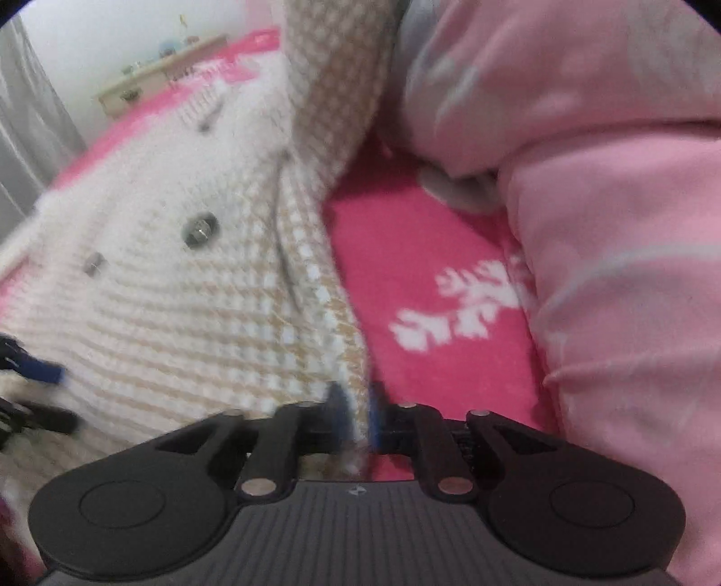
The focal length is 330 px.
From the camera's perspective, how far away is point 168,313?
0.200 meters

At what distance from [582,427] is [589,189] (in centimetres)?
9.5

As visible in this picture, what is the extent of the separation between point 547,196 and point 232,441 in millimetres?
159

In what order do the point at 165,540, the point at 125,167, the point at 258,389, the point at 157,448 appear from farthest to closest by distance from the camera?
the point at 125,167
the point at 258,389
the point at 157,448
the point at 165,540

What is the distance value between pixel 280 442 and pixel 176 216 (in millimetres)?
264

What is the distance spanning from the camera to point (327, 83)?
0.646 feet

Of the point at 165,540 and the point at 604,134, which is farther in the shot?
the point at 604,134

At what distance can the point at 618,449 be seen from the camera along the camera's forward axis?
0.265ft

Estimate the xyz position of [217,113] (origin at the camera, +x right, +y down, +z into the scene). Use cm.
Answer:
(-20.7, -28.4, 40.4)

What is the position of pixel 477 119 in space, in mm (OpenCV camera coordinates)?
(69, -106, 161)

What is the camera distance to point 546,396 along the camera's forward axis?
0.156m

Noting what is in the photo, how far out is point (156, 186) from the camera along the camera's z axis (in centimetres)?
31.8

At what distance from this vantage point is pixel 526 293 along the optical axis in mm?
189

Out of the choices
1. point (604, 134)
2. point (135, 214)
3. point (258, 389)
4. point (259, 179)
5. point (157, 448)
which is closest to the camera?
point (157, 448)

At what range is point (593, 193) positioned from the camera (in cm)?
10.4

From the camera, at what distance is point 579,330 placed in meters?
0.115

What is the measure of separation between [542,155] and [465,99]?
0.056 meters

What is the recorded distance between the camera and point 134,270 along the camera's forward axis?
0.237 metres

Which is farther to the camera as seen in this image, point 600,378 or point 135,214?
point 135,214

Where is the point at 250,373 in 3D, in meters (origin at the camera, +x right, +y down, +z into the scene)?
(-0.057, 0.036, 0.168)

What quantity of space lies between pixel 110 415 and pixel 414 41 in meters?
0.308

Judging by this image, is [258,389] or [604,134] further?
[258,389]

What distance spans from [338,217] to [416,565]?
0.236 m
